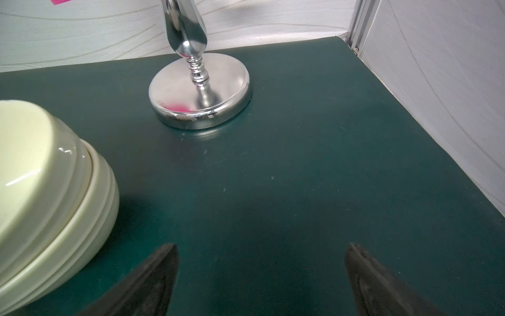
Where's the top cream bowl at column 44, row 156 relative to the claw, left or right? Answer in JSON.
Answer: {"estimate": "left"}
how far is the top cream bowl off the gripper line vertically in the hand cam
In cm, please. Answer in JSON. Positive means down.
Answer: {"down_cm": -4.3}
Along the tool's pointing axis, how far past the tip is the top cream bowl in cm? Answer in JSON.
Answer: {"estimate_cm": 2.5}
